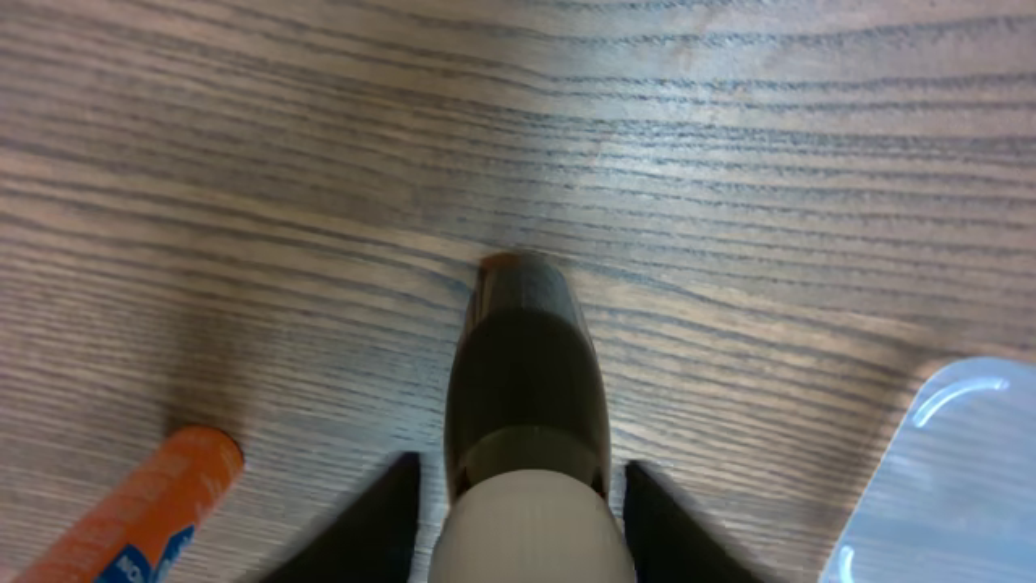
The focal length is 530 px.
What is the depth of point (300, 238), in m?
0.16
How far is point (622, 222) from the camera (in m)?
0.16
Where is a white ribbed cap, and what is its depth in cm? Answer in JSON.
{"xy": [530, 531], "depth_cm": 6.9}
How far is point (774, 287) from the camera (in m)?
0.16
